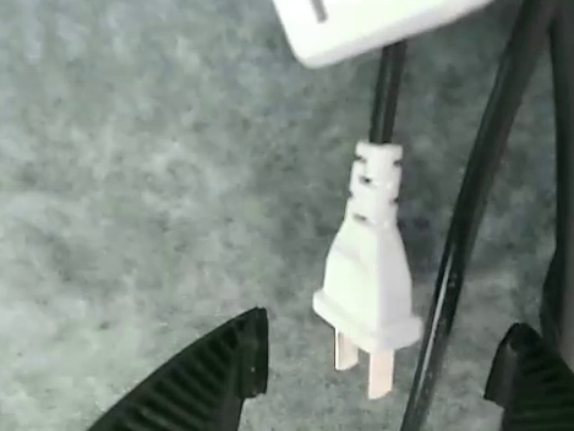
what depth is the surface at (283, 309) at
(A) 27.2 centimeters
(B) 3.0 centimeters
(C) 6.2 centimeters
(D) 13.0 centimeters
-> D
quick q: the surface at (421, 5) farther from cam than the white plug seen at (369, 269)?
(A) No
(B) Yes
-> A
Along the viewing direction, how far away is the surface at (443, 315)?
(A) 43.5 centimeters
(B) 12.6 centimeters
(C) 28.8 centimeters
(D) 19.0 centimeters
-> B
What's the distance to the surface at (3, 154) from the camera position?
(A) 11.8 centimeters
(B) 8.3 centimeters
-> A
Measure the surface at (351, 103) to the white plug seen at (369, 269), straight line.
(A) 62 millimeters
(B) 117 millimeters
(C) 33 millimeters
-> C
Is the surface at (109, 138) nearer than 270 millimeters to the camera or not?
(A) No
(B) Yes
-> B
